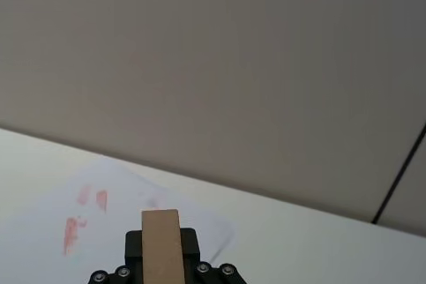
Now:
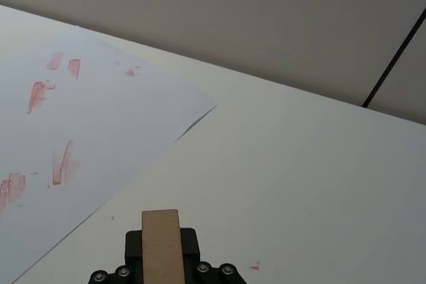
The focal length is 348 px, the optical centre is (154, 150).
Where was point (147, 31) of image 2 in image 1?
[165, 157]
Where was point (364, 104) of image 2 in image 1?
[374, 220]
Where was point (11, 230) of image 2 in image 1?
out of view
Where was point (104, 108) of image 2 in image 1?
hidden
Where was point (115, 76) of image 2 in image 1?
[139, 208]
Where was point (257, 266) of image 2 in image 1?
out of view
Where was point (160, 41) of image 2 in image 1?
[178, 166]
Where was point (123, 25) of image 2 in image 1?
[143, 152]
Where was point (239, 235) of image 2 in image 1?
out of view
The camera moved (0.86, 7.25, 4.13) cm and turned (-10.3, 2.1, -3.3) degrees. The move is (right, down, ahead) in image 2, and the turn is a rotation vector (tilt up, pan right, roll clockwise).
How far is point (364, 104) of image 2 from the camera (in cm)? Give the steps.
Match in image 1: (374, 220)
Lens distortion: small
With the camera's turn undone = (374, 220) rotated by (10.3, -2.1, 3.3) degrees = (350, 167)
Shift in y = 167 - 104 = 63 px
Pixels from centre = 167 - 150 = 17 px
Depth = (focal length * move down - pixels from centre * move ahead) / shift = (348 * 7.25 - 17 * 4.13) / 63 = (2523 - 70.21) / 63 = 2452.79 / 63 = 38.9 cm
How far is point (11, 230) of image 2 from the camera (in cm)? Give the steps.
Match in image 1: out of view, so can't triangulate
Depth ~ 25.2 cm
